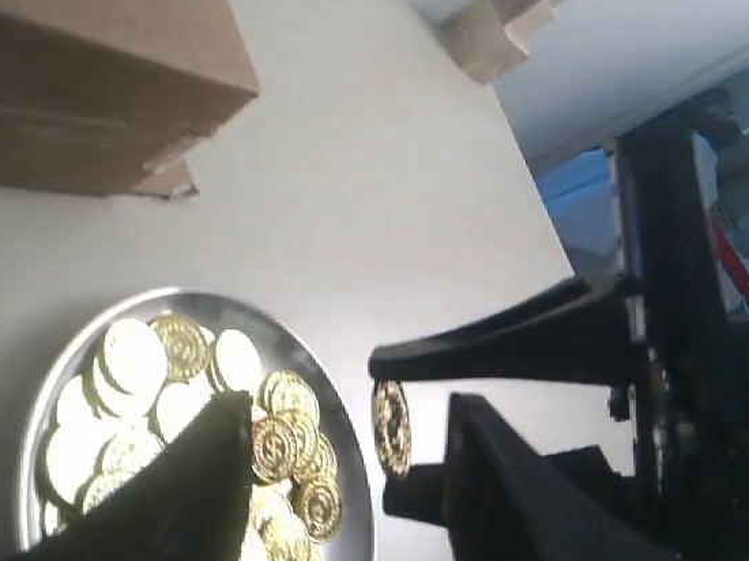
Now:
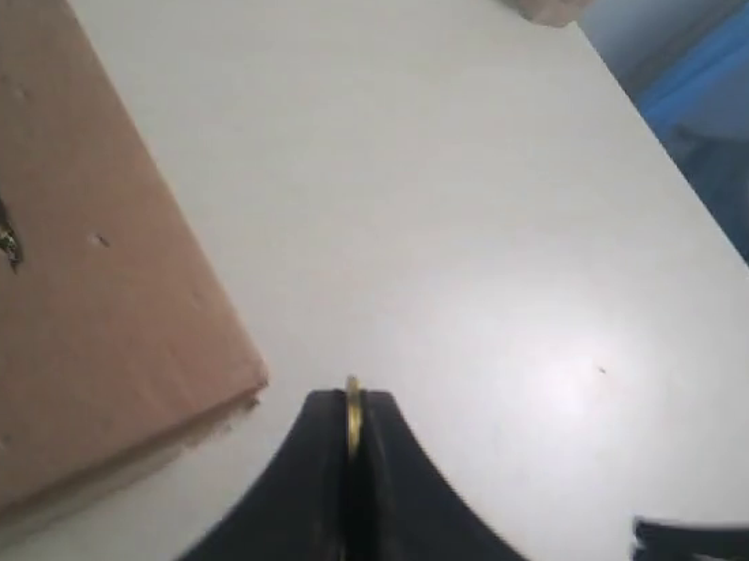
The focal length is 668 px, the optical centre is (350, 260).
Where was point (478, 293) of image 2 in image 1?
[388, 225]
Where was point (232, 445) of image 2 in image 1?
[169, 221]
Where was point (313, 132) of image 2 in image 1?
[281, 41]
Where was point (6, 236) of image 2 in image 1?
out of view
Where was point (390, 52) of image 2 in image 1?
[351, 24]
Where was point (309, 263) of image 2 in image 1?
[259, 129]
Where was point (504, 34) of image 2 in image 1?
[439, 64]
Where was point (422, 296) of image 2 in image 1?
[345, 202]
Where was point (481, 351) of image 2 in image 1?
[383, 266]
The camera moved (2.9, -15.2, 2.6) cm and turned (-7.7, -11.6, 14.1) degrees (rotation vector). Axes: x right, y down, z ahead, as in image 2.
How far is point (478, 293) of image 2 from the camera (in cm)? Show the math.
Match in image 1: (388, 225)
Lens distortion: small
Without the rotation = (388, 225) rotated by (7.7, 11.6, -14.1) degrees = (506, 106)
Disparity in y = 106 - 293 = -187 px
Pixels from centre = 106 - 260 = -154 px
Depth = (focal length × move down - pixels from centre × move ahead) / disparity = (668 × (-15.2) - (-154) × 2.6) / (-187) = (-10153.6 - (-400.4)) / (-187) = -9753.2 / (-187) = 52.2 cm
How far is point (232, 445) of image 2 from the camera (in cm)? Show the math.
Match in image 1: (169, 221)
Lens distortion: small
Without the rotation = (169, 221) rotated by (7.7, 11.6, -14.1) degrees = (291, 162)
Disparity in y = 162 - 445 = -283 px
Pixels from centre = 162 - 260 = -98 px
Depth = (focal length × move down - pixels from centre × move ahead) / disparity = (668 × (-15.2) - (-98) × 2.6) / (-283) = (-10153.6 - (-254.8)) / (-283) = -9898.8 / (-283) = 35.0 cm
